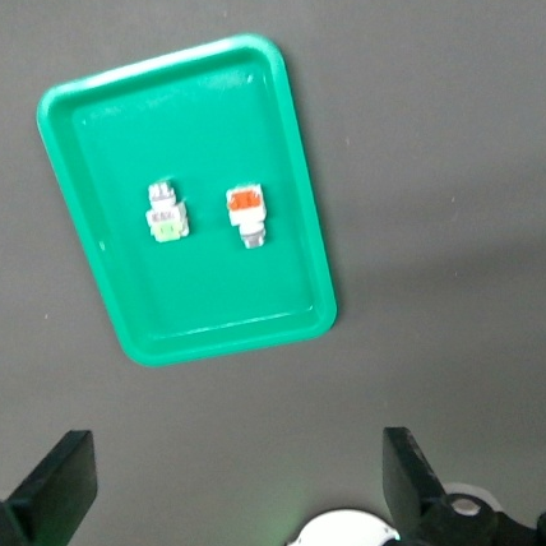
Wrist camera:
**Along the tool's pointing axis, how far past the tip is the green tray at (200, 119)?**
380 mm

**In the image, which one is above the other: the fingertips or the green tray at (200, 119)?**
the green tray at (200, 119)

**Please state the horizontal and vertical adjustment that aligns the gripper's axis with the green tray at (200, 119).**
66 mm to the left, 195 mm up

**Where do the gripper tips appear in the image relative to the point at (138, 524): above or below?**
above

